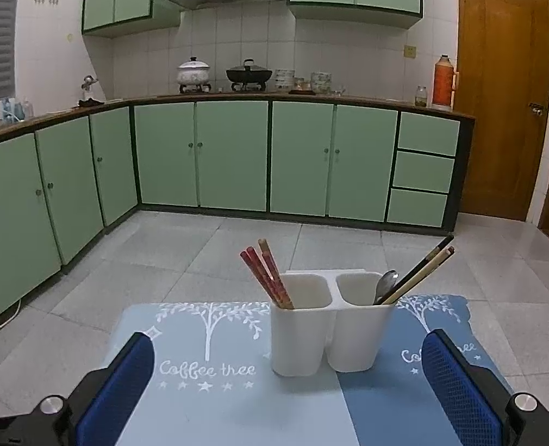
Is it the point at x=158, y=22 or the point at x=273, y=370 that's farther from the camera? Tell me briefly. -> The farther one is the point at x=158, y=22.
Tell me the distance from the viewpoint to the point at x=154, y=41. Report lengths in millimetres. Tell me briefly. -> Its depth is about 2267 millimeters.
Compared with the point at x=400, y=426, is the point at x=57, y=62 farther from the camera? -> Yes
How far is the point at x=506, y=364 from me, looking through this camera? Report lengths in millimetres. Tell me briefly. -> Estimated at 960 millimeters.
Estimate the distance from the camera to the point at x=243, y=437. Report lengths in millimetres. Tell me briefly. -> Somewhere near 317 millimeters.
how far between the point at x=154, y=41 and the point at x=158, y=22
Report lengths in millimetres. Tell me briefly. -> Just about 294 millimeters.
